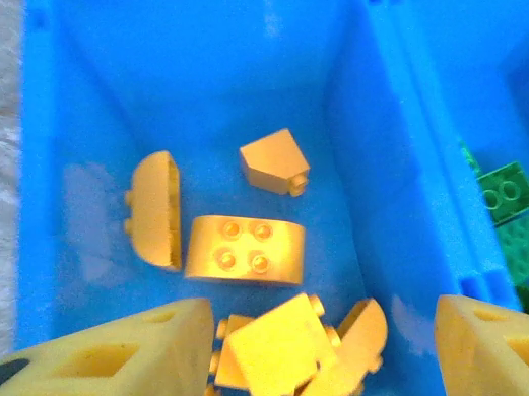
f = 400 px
Q1. hey, in this photo is the yellow lego @ (274, 163) on the left or right side of the blue bin @ (394, 51)?
A1. left

Q2. Will the fingertips go beyond the blue bin @ (394, 51) if the gripper is pushed forward 6 centimeters?
A2. Nope

Q3. How do I get the orange-yellow lego @ (152, 226) to the location of the yellow lego @ (274, 163)? Answer in camera directions: left/right, up/down, forward/back. (Unit: centimetres)
A3. right 6.2 / up 3.3 / forward 2.3

Q4. With the orange-yellow lego @ (152, 226) as the fixed target, is the blue bin @ (394, 51) moved down or up in the image?
A4. down

